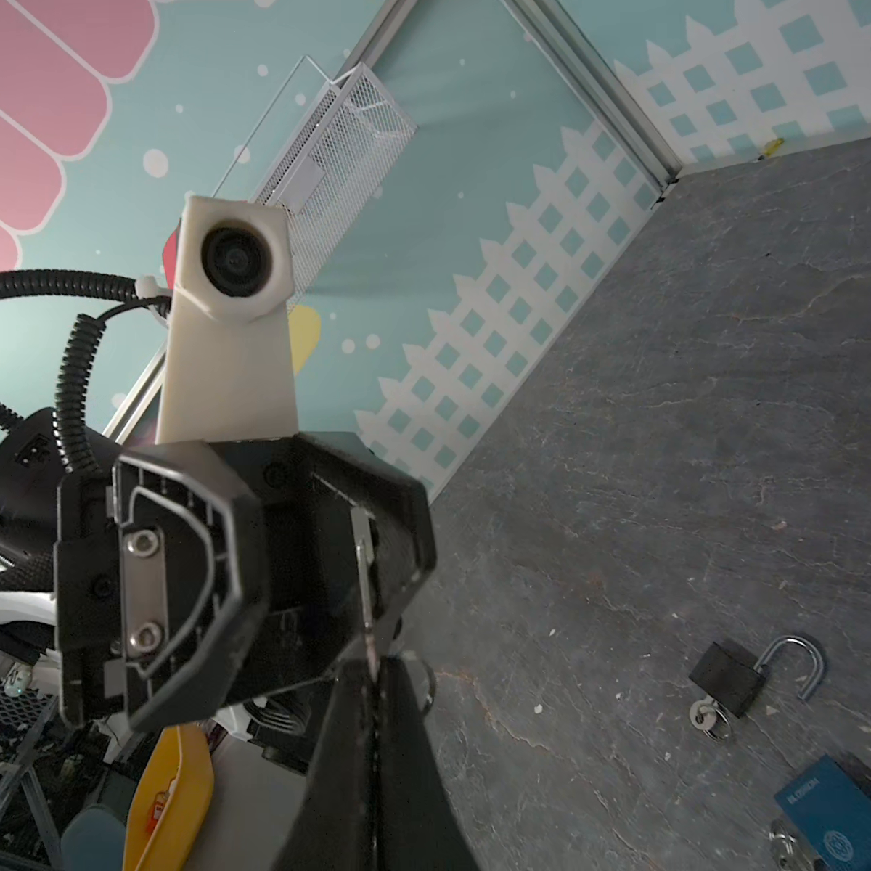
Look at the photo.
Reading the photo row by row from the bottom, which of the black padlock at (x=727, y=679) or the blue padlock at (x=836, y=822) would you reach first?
the blue padlock
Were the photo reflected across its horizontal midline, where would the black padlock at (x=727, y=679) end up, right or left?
right
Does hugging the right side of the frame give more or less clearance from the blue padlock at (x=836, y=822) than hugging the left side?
less
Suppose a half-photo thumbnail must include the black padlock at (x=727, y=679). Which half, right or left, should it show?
right
